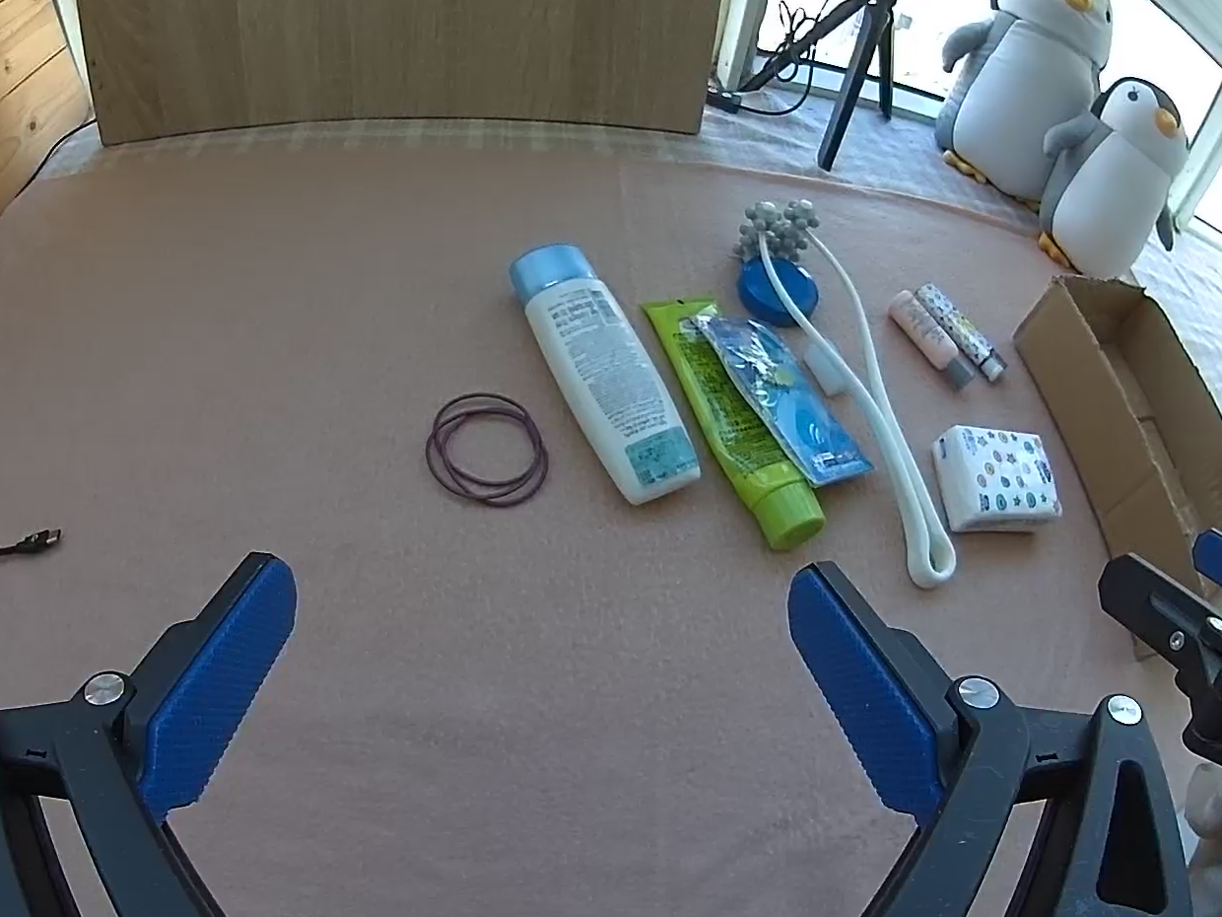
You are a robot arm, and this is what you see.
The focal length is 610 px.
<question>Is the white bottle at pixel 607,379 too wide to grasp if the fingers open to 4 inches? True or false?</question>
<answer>False.</answer>
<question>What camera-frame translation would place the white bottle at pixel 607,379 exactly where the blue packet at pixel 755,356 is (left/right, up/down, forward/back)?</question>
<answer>Right 3.1 inches, up 0.5 inches, forward 0.9 inches.</answer>
